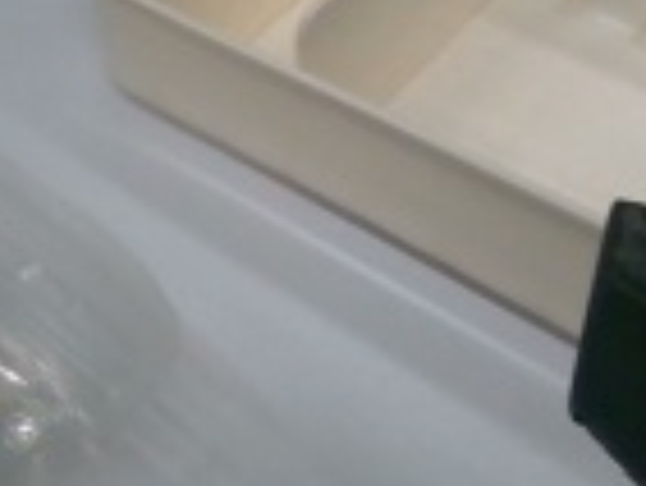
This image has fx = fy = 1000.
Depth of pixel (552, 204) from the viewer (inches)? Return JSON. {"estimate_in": 9.4}
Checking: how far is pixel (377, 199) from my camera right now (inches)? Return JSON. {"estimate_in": 10.9}
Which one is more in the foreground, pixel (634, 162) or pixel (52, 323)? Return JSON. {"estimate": "pixel (52, 323)"}
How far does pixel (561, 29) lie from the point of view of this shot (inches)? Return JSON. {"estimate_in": 13.9}
